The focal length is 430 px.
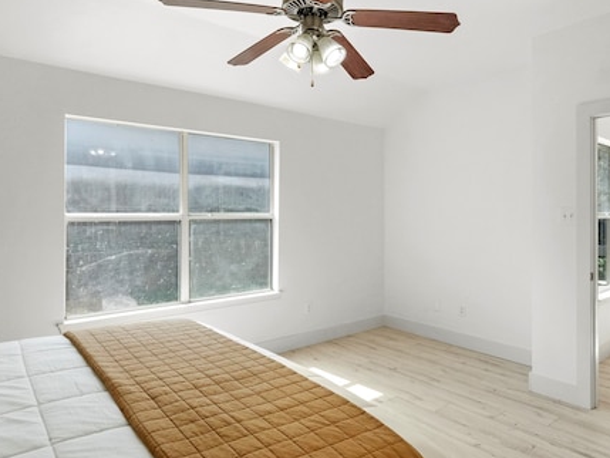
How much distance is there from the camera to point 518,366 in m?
3.80

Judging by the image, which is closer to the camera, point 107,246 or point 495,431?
point 495,431

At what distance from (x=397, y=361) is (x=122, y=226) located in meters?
2.68

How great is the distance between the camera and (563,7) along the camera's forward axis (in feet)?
8.82

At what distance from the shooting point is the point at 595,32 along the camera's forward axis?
282cm

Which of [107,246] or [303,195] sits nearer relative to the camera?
[107,246]

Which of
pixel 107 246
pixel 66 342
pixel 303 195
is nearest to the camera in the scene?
pixel 66 342

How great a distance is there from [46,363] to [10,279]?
1.40 metres

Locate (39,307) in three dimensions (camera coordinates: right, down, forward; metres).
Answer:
(-1.87, 0.55, 3.20)

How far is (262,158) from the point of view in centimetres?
437

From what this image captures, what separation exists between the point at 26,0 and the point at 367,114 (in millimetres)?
3204

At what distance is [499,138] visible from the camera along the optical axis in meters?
3.99

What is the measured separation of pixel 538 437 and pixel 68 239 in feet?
11.6

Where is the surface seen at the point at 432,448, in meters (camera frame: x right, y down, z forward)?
(0.41, 0.69, 1.36)

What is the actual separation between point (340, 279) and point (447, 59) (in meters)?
2.52

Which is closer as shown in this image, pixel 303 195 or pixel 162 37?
pixel 162 37

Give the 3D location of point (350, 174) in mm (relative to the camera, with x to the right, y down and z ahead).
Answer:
(536, -633, 4903)

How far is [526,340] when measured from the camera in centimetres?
385

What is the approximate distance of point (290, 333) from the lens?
14.6 feet

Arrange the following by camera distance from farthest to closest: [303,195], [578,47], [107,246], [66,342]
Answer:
[303,195] > [107,246] > [578,47] > [66,342]

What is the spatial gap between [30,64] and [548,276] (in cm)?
404

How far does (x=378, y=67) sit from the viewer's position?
12.7ft

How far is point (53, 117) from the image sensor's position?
3203mm
